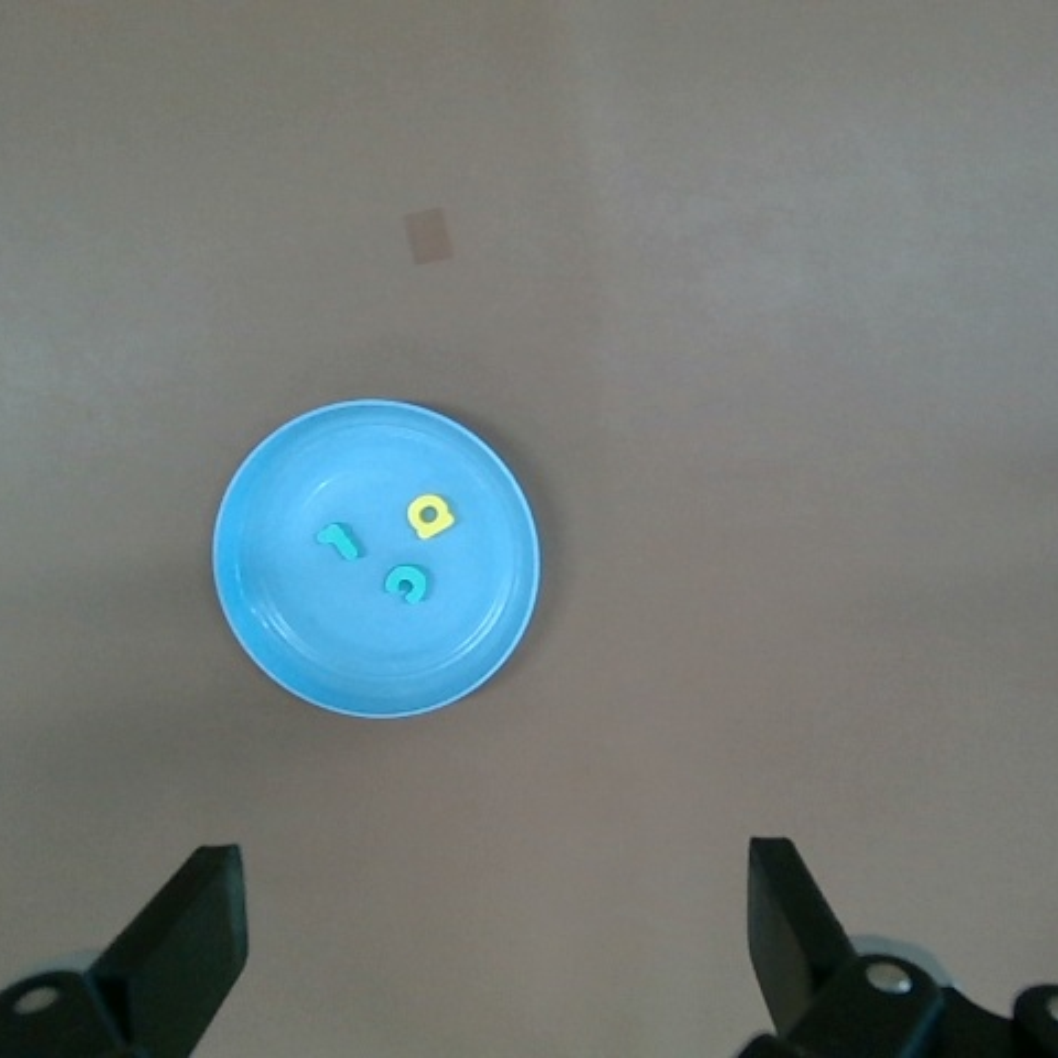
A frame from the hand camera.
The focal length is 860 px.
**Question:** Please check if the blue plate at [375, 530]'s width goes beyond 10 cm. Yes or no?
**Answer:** yes

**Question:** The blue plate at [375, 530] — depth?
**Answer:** 53.3 cm

